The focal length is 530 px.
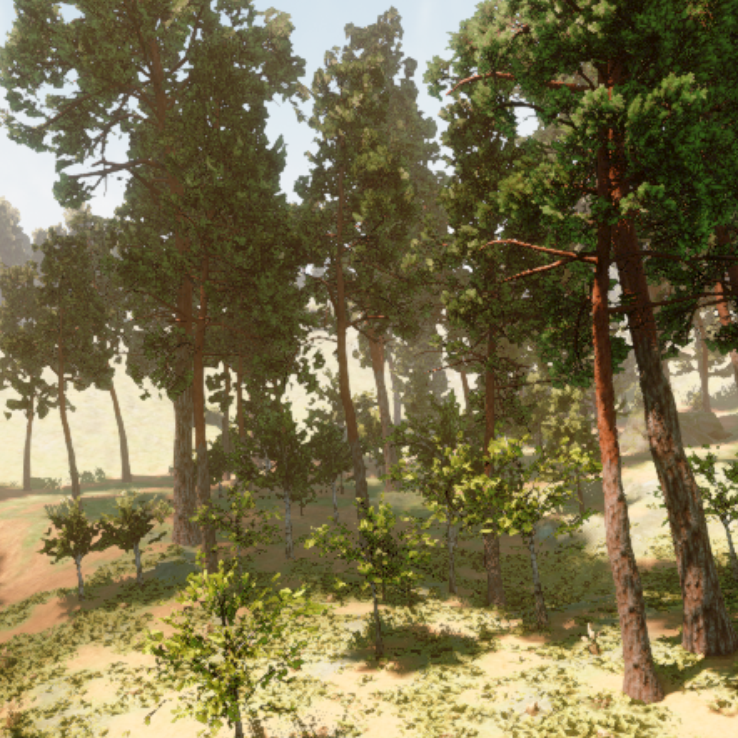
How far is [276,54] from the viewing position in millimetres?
36100

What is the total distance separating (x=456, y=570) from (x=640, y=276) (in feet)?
63.3

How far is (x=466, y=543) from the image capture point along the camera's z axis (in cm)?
3499

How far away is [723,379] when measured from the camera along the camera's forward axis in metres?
84.5

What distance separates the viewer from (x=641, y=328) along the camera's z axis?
17.2 meters

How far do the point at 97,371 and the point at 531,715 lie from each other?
44.6 metres

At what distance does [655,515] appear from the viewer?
33.3 metres

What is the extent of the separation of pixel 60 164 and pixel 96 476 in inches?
1456

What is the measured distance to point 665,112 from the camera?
1154 cm

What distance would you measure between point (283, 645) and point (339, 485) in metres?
31.8

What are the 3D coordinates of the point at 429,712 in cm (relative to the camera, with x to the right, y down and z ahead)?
(165, 957, 1458)

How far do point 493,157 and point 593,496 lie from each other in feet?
84.9

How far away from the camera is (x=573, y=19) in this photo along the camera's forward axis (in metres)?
14.3

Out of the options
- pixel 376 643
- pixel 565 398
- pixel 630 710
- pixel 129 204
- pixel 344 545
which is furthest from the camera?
pixel 129 204

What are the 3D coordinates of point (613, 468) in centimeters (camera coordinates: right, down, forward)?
(649, 270, 1480)

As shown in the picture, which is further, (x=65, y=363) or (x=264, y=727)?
(x=65, y=363)

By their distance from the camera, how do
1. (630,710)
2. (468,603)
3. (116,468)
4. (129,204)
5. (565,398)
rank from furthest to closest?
1. (116,468)
2. (129,204)
3. (565,398)
4. (468,603)
5. (630,710)

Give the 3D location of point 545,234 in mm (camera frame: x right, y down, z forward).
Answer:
(7497, -5755, 24165)

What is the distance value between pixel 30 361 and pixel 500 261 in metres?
40.3

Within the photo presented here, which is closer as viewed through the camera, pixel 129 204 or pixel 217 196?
pixel 217 196

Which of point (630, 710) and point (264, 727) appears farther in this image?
point (264, 727)

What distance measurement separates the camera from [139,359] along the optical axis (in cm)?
6011

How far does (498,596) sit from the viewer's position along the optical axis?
25.0 metres
